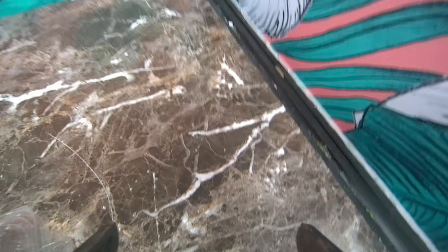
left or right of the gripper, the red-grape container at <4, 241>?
Left.
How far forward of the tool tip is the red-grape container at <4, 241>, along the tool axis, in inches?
Approximately 1.5 in.
